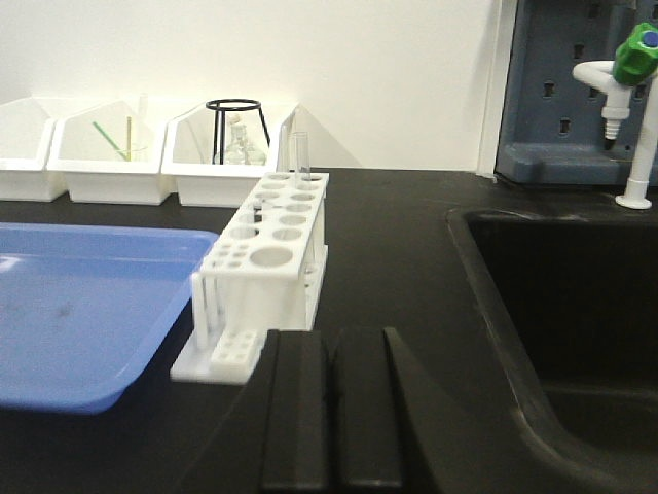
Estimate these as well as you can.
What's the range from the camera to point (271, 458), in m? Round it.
0.07m

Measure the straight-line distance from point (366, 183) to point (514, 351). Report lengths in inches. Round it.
18in

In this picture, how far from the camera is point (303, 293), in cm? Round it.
40cm

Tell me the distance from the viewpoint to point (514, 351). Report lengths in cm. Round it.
42cm

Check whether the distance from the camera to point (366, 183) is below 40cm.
no

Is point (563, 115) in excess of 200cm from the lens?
no

